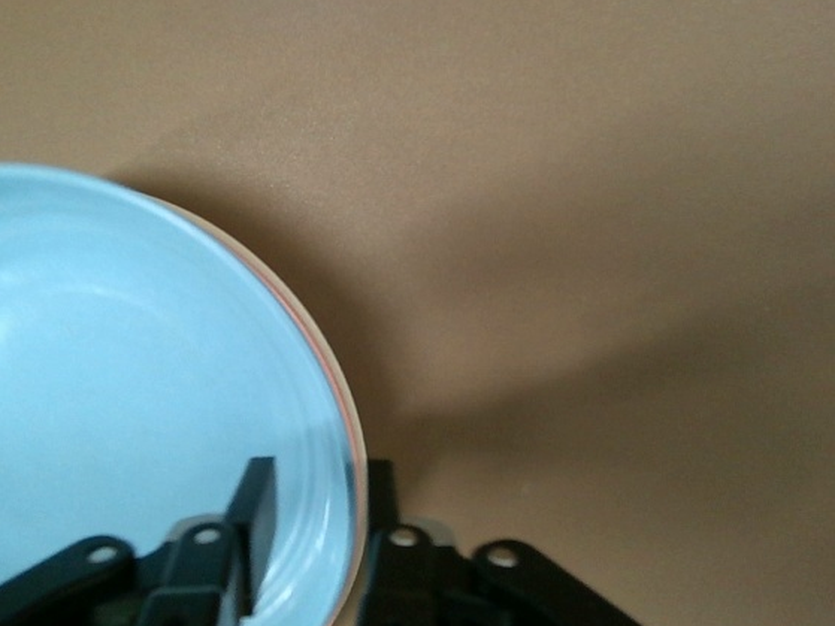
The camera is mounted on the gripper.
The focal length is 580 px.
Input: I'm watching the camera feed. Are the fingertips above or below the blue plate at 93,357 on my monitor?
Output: below
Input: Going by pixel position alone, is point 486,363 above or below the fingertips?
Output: above
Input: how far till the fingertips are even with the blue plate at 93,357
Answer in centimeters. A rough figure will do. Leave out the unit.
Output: 4
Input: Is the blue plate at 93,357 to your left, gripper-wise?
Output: yes
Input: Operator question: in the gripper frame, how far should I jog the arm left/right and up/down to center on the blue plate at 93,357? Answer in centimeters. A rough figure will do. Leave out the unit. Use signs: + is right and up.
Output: [-8, 3]
